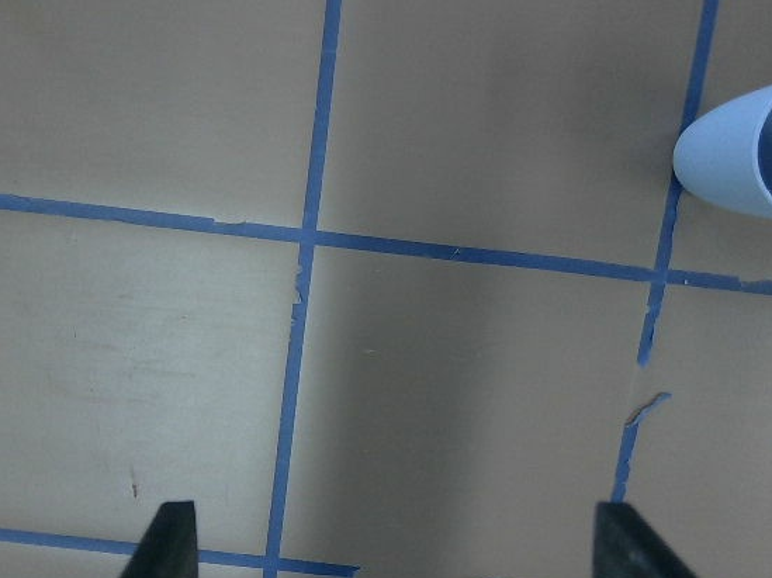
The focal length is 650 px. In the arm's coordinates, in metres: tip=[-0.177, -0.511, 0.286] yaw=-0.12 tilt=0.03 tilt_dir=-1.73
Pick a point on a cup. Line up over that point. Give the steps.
Cup: at (731, 151)
Where the gripper would land: (358, 312)
Offset right in the image ≈ 0.198 m
Offset up in the image ≈ 0.101 m
Image right, in the arm's axes = (cos(yaw), sin(yaw)) = (cos(-0.12), sin(-0.12)) = (0.993, -0.120)
Image up, in the arm's axes = (-sin(yaw), cos(yaw)) = (0.120, 0.993)
Move = offset right × image right + offset up × image up = 0.198 × (0.993, -0.120) + 0.101 × (0.120, 0.993) = (0.209, 0.077) m
New position = tip + move = (-0.177, -0.511) + (0.209, 0.077) = (0.032, -0.434) m
Distance to move = √(0.209² + 0.077²) = 0.223 m
Lined up before moving (within 0.02 m)? 0.223 ≥ 0.02, so no
